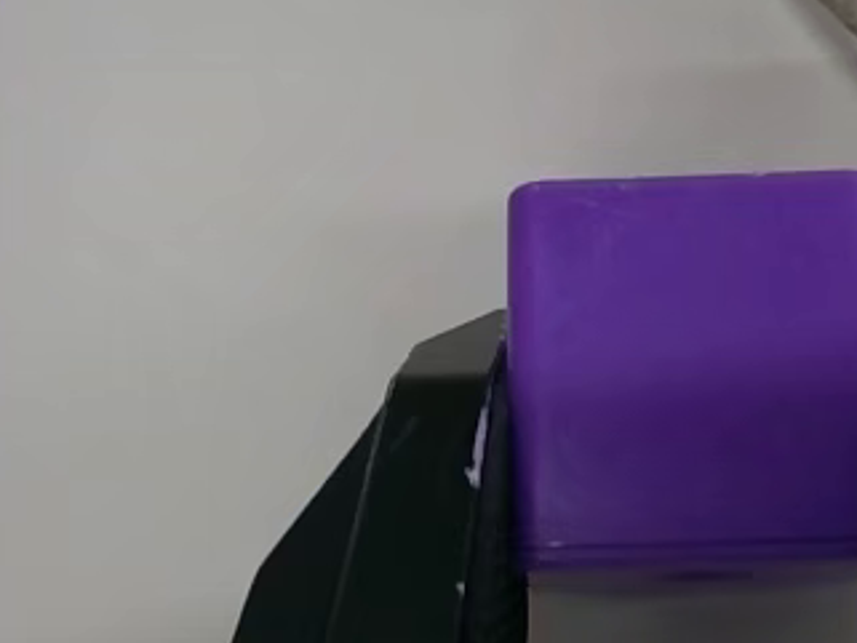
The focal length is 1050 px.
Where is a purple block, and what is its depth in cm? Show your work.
Pixel: (703, 353)
Endpoints: (704, 177), (718, 563)
Size in the image = sqrt((718 - 704)^2 + (563 - 177)^2) = 386 px
Real size ≈ 2.9 cm
Distance = focal length * real size / size in the image = 1050 * 2.9 / 386 = 7.9 cm
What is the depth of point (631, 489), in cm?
7.3
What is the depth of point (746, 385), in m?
0.075
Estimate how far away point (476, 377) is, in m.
0.075
